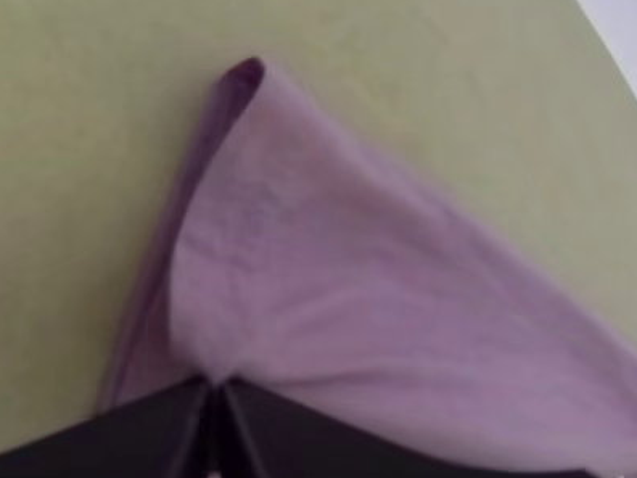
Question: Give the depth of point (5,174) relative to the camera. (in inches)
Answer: Looks like 4.9 in.

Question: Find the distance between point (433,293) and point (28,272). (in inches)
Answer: 5.8 in

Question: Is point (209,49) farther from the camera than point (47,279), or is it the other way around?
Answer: Point (209,49) is the farther one.

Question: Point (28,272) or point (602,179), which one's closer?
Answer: Going with point (28,272).

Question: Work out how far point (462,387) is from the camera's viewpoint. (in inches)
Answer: Point (462,387) sits about 8.8 in away.

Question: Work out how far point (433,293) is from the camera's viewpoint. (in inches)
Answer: I'd say 8.4 in.

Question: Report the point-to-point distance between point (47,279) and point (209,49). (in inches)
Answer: Just about 3.4 in.

